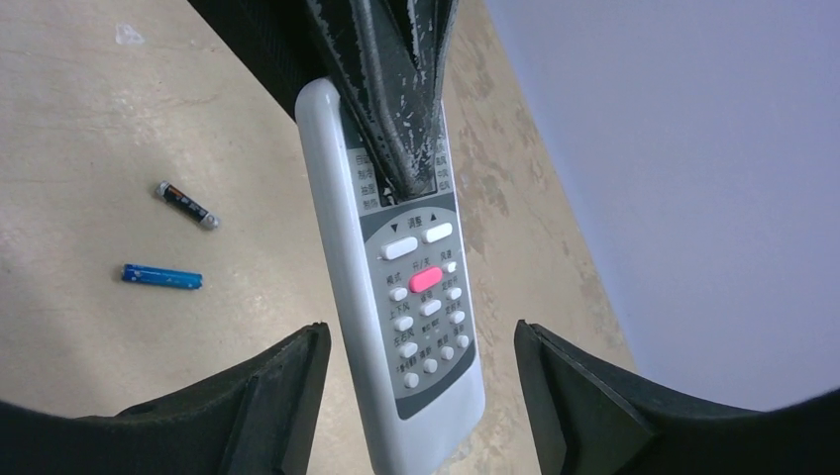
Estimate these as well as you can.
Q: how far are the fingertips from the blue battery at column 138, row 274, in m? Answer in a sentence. The separation between the fingertips and the blue battery at column 138, row 274 measures 0.198m.
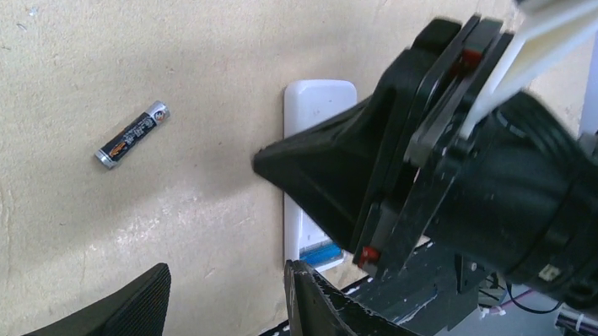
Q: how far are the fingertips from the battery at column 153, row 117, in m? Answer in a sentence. The separation between the fingertips and the battery at column 153, row 117 measures 0.085m.
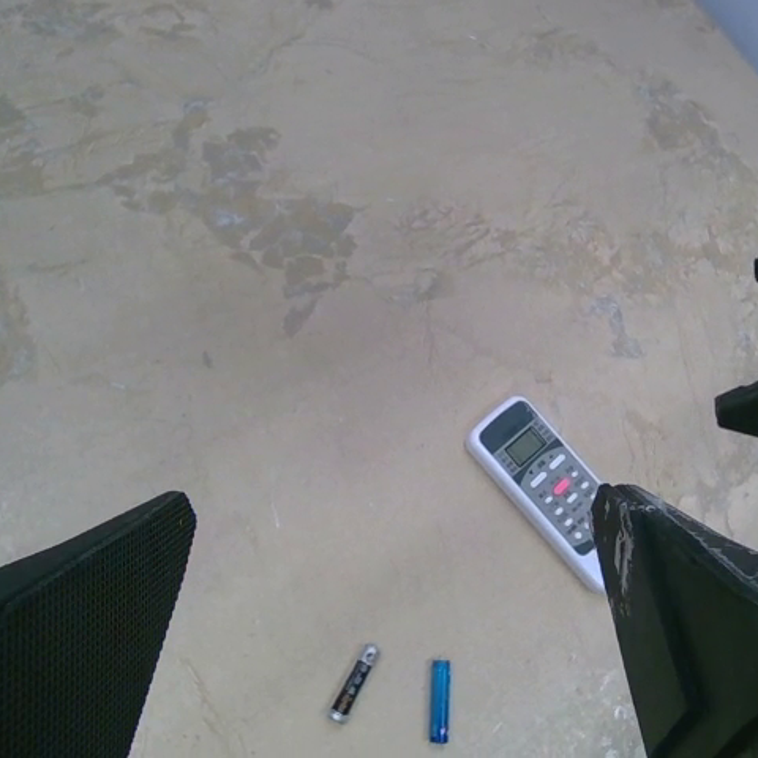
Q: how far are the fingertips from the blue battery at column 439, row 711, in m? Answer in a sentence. The separation between the fingertips and the blue battery at column 439, row 711 measures 0.278m.
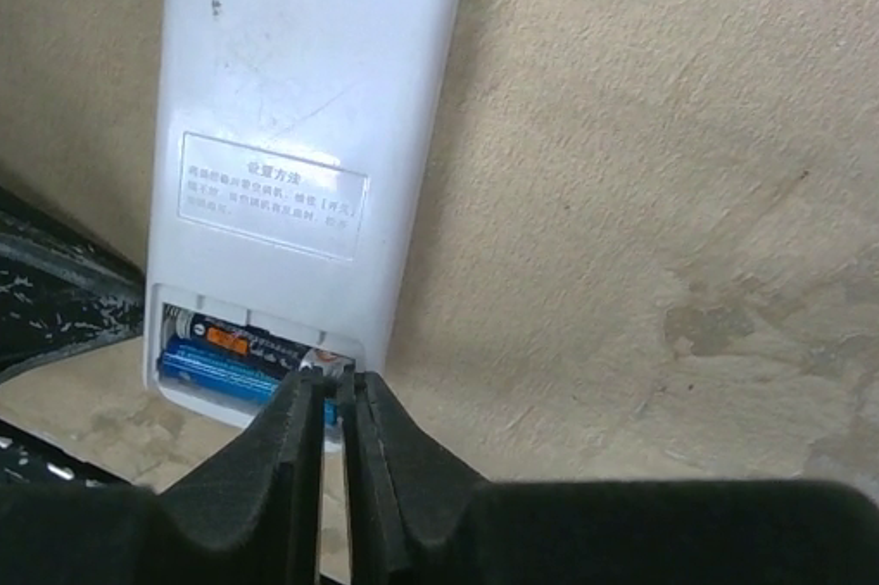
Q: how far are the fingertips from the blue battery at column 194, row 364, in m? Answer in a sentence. The separation between the fingertips and the blue battery at column 194, row 364 measures 0.038m.
